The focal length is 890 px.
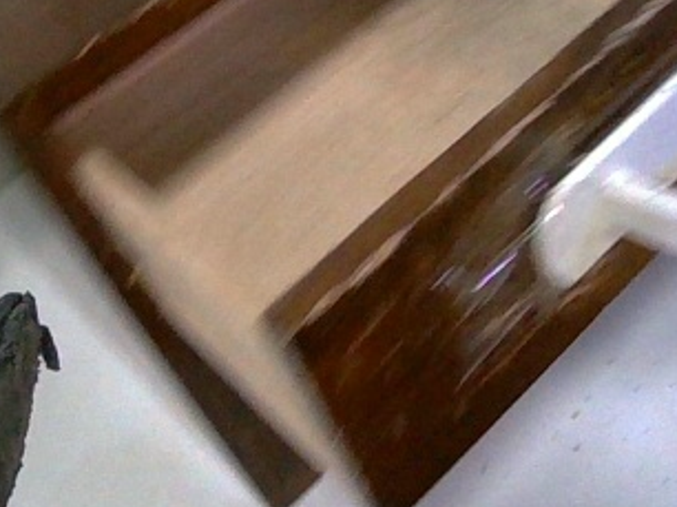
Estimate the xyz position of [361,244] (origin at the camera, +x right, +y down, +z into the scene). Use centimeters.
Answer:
(0.4, -0.2, 17.0)

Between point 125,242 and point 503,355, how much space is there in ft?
0.381

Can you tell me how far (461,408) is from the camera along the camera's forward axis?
0.210 meters

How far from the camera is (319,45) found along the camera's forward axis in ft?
1.169

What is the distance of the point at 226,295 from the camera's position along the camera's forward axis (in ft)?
0.633

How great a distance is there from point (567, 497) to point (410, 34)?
0.601 ft

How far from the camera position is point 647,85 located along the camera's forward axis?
202 millimetres

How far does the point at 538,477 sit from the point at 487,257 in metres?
0.179

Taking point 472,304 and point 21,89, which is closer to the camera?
point 472,304

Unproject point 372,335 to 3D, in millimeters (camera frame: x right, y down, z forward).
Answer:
(7, 16, 177)

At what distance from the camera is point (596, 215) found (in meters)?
0.202

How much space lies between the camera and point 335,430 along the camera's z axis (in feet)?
0.603

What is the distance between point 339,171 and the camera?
0.984 feet

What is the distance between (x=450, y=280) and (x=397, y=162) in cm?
11.6

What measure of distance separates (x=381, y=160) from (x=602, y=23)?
113 mm

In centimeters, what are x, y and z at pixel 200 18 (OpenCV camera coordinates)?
(-4.0, -6.8, 25.1)

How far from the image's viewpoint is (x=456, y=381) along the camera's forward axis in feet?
0.666

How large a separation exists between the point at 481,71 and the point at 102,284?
0.150 m

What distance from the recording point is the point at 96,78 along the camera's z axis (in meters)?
0.237
